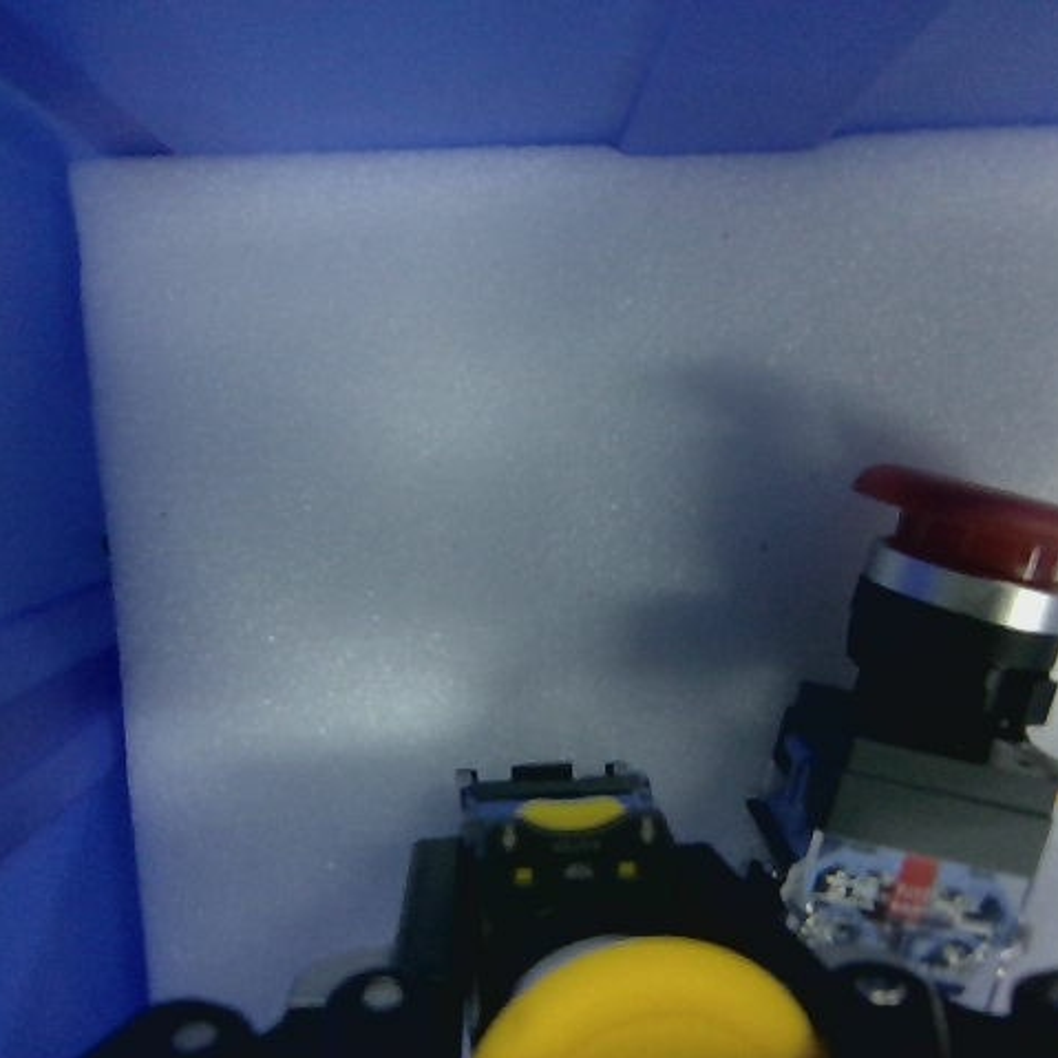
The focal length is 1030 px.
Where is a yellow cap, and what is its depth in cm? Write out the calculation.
Position in the image: (672, 999)
Opposite edges: (515, 998), (794, 998)
Size in the image = 794 - 515 = 279 px
Real size ~ 2.9 cm
Depth = focal length * real size / size in the image = 1030 * 2.9 / 279 = 10.7 cm
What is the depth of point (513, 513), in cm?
17.4
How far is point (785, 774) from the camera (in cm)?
16.3
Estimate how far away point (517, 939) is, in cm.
12.6
